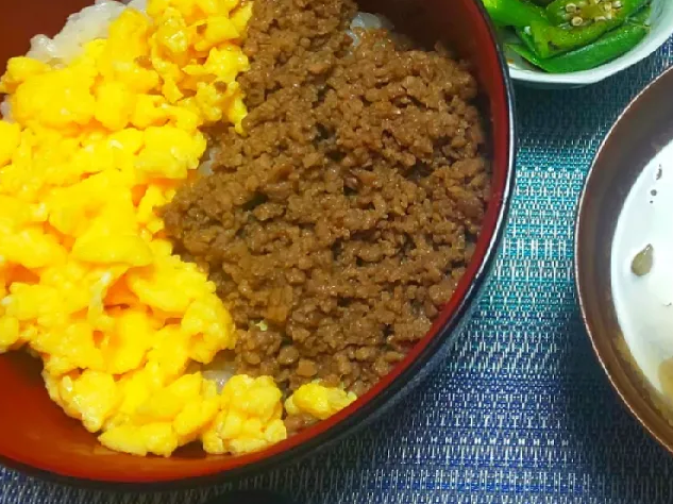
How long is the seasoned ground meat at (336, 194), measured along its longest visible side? It's 0.107 m long.
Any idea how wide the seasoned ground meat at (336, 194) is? Around 0.075 m, I'd say.
